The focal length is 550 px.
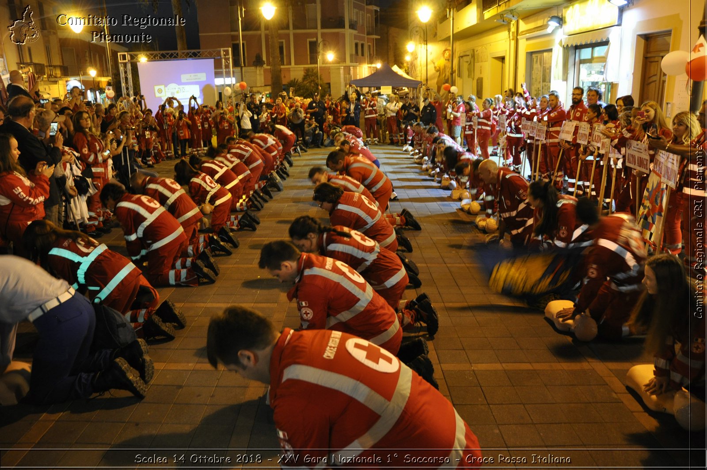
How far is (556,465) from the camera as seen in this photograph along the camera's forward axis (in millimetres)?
3408

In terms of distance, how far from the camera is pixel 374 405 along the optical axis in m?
2.34

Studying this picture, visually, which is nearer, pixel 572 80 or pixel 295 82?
pixel 572 80

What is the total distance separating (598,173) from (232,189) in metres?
6.68

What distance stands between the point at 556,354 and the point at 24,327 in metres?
5.38

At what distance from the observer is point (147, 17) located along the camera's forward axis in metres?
12.6

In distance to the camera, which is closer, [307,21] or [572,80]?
[572,80]

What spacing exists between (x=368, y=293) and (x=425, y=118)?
1608 centimetres

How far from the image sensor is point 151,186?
23.6ft

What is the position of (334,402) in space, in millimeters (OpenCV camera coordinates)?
(-79, 708, 2307)

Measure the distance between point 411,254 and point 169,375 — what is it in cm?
420

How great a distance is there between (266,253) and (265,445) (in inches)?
51.8

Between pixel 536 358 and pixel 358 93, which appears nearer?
pixel 536 358

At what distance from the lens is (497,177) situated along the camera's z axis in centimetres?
762

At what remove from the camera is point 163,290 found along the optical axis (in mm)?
6699

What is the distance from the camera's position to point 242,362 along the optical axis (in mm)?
2408

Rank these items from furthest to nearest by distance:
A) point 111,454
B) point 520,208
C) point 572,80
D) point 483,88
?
point 483,88, point 572,80, point 520,208, point 111,454

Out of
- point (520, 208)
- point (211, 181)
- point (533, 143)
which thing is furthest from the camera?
point (533, 143)

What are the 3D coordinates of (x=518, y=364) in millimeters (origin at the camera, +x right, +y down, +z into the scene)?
(1417, 1113, 4676)

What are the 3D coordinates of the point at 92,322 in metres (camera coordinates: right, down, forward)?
(-2.03, 0.67, 4.23)

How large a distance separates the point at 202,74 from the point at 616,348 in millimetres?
19816

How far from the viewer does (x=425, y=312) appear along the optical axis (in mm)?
5207

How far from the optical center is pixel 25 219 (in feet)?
20.3
